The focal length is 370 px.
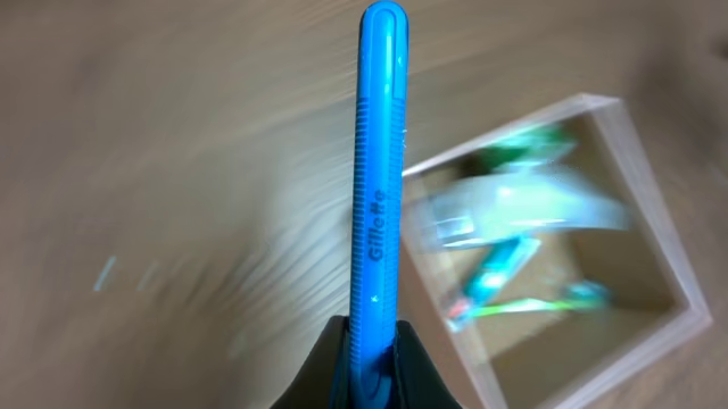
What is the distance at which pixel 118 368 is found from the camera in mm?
275

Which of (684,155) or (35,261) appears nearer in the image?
(35,261)

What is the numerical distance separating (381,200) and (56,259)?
1.027 ft

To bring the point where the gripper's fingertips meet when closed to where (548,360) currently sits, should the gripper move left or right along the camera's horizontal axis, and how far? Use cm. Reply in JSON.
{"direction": "right", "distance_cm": 15.1}

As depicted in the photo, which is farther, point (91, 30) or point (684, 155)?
point (684, 155)

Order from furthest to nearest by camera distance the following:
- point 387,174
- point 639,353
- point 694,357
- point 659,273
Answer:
1. point 694,357
2. point 659,273
3. point 639,353
4. point 387,174

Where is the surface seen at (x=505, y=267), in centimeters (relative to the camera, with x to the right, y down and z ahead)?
(12.7, 5.6, 33.6)

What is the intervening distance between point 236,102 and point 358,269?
0.288 meters

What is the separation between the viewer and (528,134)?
27.6cm

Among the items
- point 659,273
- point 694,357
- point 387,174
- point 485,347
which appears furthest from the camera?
point 694,357

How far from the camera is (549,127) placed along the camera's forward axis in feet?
0.929

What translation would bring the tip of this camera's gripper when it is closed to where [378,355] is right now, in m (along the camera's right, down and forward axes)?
(0.004, -0.002, -0.018)

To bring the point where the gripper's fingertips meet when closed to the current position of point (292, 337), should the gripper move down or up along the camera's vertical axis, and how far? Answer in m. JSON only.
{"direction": "down", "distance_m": 0.076}

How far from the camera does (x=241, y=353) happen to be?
0.970 feet

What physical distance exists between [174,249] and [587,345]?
0.343 m

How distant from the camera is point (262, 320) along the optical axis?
11.92 inches

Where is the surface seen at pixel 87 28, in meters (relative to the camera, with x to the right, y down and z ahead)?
(-0.231, -0.147, 0.303)

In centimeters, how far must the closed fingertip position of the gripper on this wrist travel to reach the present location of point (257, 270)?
23.1

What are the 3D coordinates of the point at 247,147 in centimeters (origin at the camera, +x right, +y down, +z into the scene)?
(-10.2, -5.1, 31.9)

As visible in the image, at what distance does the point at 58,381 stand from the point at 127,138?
7.41 inches

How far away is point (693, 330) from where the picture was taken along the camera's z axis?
1.307ft

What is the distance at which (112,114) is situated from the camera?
11.75 inches

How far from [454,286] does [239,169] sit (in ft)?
0.721

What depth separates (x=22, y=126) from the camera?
28.3 cm

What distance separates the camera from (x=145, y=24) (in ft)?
1.030

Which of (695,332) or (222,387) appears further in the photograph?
(695,332)

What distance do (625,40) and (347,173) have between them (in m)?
0.376
